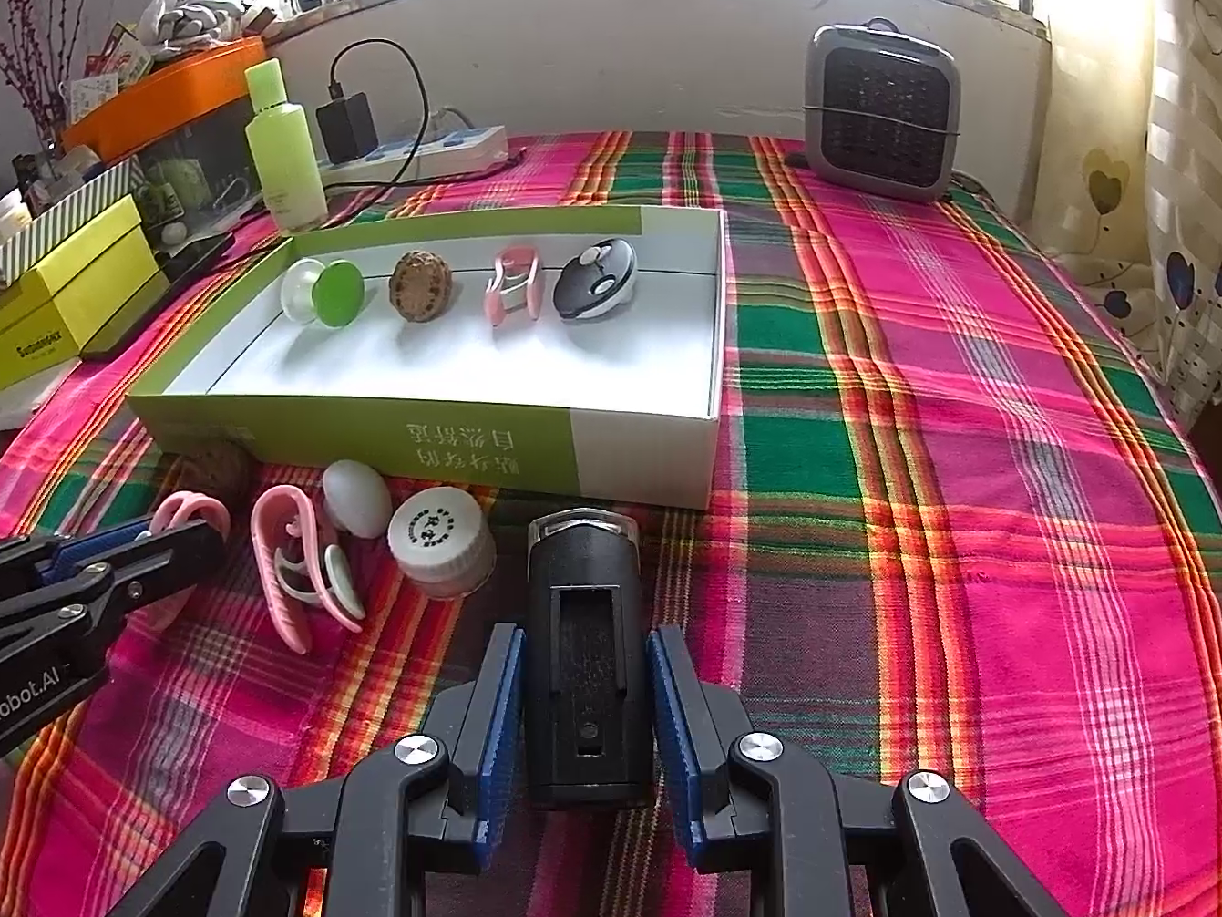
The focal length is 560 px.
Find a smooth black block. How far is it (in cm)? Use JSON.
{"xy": [587, 665], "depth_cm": 10.7}
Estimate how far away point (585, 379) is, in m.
0.21
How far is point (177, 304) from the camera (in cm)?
33.6
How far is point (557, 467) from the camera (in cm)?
16.0
